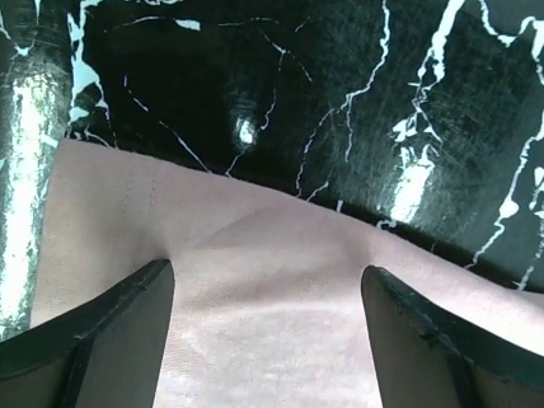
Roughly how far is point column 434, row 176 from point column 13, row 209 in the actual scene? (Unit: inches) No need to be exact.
That's roughly 5 in.
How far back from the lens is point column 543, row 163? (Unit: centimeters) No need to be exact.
Depth: 17 cm.
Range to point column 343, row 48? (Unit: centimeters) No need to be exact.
Depth: 14 cm.
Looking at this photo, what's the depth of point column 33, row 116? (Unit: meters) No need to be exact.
Roughly 0.13 m.
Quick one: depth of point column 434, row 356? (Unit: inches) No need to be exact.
Depth: 3 in.
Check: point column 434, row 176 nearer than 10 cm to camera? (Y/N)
N
